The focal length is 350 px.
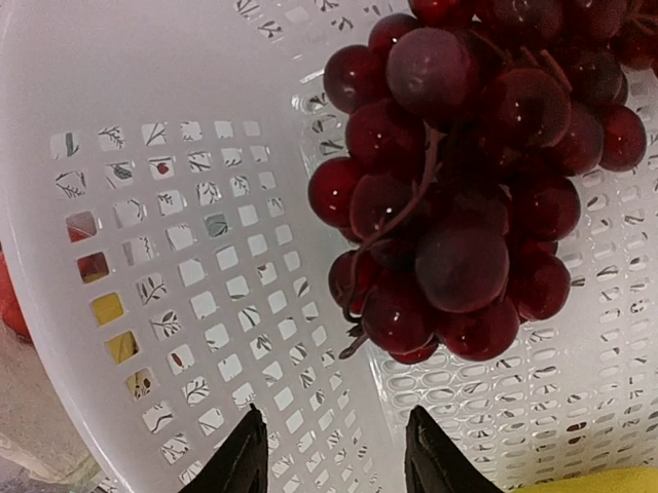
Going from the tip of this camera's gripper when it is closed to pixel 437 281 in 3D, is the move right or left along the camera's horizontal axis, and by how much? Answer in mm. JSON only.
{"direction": "right", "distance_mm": 20}

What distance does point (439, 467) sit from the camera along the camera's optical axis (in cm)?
6.1

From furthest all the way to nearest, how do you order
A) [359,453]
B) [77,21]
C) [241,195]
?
[359,453] → [241,195] → [77,21]

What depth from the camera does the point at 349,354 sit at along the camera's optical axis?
143mm

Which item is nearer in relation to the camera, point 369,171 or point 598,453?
point 369,171

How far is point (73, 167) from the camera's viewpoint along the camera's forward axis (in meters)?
0.067

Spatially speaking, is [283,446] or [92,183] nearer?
[92,183]

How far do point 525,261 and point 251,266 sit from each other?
0.085 meters

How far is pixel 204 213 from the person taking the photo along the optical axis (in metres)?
0.099

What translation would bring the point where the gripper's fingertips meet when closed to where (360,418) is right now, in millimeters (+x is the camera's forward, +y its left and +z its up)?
(50, -12, -26)

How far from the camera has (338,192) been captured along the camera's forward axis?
88 millimetres

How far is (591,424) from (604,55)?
0.163m

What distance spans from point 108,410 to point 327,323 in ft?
0.294

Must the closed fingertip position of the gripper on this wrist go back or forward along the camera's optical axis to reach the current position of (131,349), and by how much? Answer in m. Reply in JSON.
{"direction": "back", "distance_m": 0.018}

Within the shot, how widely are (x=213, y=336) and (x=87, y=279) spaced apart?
0.041 metres

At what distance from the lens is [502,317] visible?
0.248ft

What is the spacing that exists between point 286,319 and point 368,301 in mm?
45

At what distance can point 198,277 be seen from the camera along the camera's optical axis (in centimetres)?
9.6

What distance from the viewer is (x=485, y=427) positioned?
14.2cm

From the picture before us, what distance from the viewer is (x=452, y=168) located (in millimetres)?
77

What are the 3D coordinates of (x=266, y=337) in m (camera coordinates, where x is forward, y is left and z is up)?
(0.114, 0.021, -0.031)

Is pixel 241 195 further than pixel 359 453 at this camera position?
No

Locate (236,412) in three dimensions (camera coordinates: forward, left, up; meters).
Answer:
(0.100, 0.030, -0.053)

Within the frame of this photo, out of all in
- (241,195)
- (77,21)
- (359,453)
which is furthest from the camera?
(359,453)

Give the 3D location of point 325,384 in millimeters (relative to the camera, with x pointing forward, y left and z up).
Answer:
(133, 2, -56)

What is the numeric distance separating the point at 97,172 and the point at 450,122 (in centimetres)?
8.6

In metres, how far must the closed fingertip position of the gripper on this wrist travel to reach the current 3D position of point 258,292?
0.049
